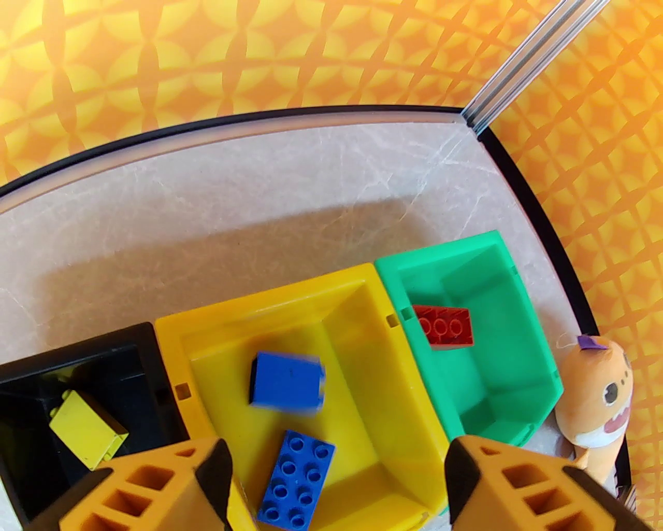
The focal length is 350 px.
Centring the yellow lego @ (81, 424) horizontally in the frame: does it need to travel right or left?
Right
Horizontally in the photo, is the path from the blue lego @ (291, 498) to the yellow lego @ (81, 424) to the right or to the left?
Left
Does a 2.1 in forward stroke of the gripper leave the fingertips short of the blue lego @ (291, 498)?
No
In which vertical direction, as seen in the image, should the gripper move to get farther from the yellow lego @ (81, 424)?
Up
